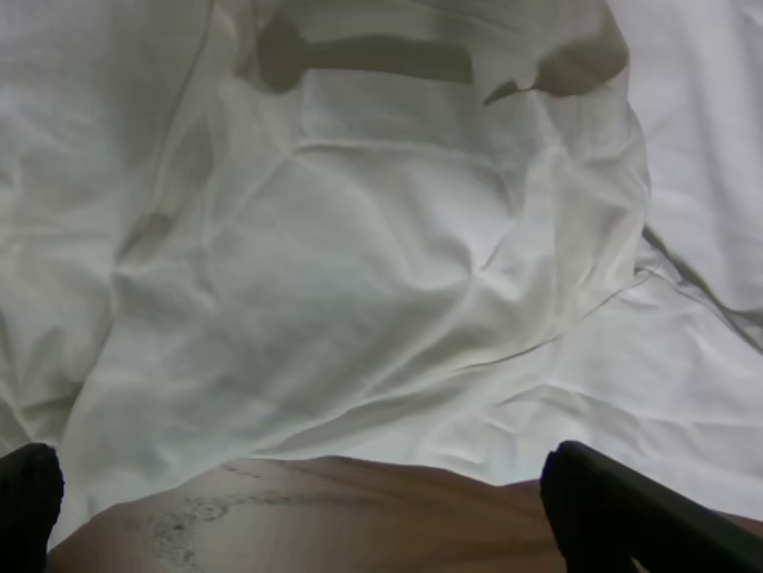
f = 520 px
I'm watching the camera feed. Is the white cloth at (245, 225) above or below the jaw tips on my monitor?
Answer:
Above.
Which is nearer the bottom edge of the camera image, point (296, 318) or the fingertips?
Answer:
The fingertips.
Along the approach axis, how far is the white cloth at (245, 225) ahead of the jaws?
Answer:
3.6in.
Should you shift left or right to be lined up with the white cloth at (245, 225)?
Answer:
Left.
